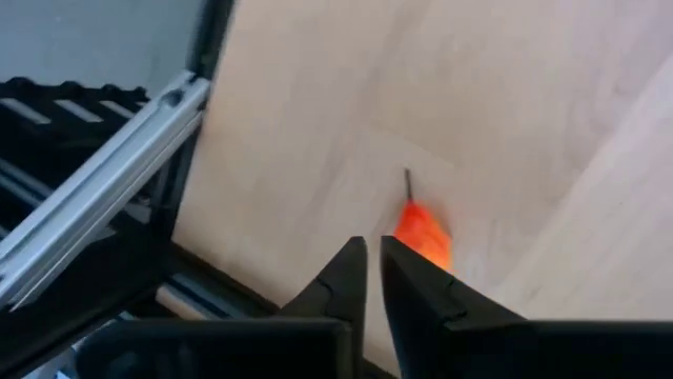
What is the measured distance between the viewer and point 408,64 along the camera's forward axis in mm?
154

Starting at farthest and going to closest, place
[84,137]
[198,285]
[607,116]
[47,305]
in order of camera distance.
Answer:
[84,137]
[198,285]
[47,305]
[607,116]

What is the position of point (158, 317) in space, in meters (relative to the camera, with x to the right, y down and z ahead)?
(-0.115, 0.081, 0.214)

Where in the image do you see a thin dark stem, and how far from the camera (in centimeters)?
[408, 185], 16.6 centimeters

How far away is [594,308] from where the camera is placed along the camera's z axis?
152mm

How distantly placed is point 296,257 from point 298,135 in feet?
0.228

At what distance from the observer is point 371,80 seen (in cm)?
16.0

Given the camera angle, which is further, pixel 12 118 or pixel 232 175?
pixel 12 118

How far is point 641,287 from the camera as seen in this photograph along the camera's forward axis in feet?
0.474

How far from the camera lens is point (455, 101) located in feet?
0.496

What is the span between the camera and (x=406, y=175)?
0.166m

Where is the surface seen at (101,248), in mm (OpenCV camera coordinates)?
(-133, 33, 189)

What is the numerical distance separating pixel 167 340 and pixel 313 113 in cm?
14.9

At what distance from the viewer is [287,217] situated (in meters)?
0.191

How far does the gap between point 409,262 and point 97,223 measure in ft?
0.529

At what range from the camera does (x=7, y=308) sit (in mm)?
144

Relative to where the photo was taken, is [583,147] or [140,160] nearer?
[583,147]

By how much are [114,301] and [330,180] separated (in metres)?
0.133
